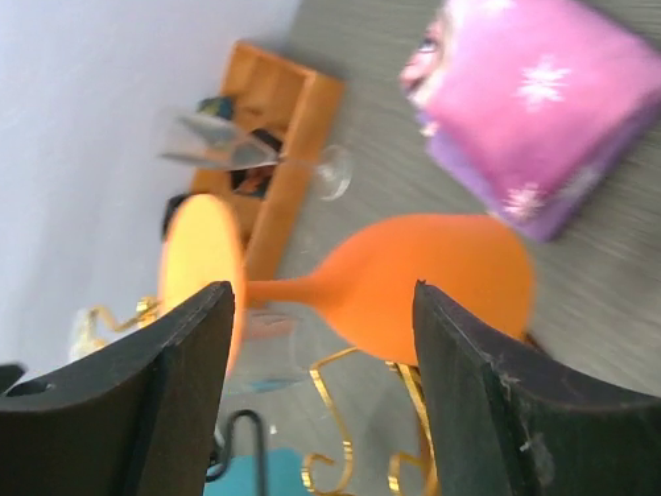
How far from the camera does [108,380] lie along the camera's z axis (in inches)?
3.03

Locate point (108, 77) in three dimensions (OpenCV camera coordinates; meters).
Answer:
(-0.316, -0.244, 0.726)

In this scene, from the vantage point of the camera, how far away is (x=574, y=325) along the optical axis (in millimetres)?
366

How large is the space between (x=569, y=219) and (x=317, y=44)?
1.462 ft

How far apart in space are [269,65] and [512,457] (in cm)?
74.1

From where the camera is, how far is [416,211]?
1.655 ft

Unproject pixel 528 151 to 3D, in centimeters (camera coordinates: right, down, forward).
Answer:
(14.3, -7.0, 37.2)

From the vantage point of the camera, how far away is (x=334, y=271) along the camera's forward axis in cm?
23.8

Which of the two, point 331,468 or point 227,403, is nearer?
point 331,468

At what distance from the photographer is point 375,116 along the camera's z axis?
572 mm

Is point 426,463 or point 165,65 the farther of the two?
point 165,65

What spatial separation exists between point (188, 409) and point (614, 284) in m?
0.33

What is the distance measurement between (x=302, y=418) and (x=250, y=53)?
1.794 feet

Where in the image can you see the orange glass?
[442, 284]

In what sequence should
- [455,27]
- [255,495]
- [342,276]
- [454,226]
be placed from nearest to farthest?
[342,276] < [454,226] < [255,495] < [455,27]

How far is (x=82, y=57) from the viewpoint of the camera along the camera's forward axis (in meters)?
0.70

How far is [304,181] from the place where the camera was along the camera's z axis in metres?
0.66

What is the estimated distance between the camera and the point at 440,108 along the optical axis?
18.00 inches
